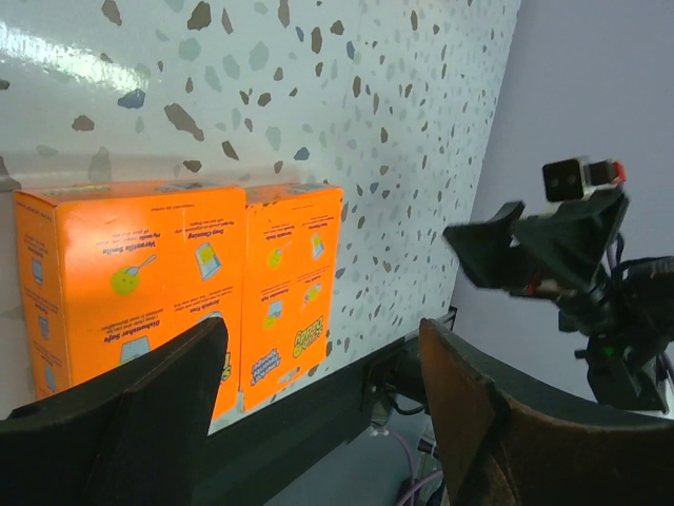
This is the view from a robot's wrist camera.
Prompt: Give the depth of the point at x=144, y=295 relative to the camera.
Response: approx. 20.0 cm

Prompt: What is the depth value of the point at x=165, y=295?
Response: approx. 21.0 cm

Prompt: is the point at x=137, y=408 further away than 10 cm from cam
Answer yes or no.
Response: no

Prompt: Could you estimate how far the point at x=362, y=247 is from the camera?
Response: approx. 46.9 cm

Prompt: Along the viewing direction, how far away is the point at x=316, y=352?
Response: approx. 35.6 cm

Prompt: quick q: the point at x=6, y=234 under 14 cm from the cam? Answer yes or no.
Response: no

